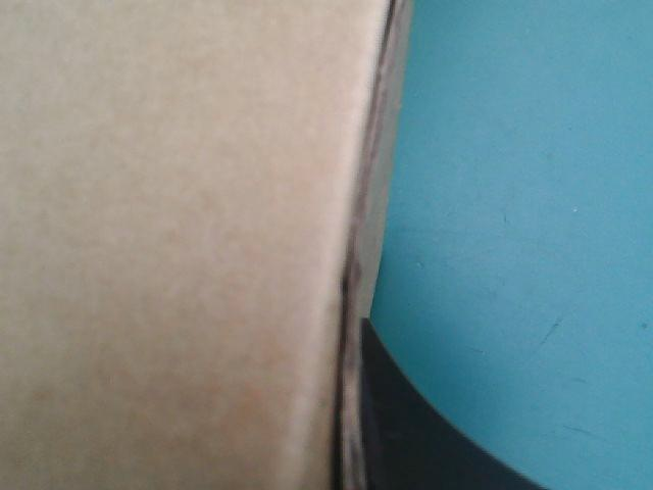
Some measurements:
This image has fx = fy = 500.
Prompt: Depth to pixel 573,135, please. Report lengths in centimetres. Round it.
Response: Around 25 centimetres.

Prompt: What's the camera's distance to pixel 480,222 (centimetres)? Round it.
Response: About 25 centimetres from the camera.

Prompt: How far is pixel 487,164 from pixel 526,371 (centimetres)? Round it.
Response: Somewhere around 10 centimetres.

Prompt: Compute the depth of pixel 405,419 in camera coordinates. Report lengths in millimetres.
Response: That's 78 millimetres.

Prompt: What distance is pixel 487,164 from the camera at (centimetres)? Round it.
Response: It's about 26 centimetres away.

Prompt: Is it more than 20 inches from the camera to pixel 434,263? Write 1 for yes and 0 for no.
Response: 0

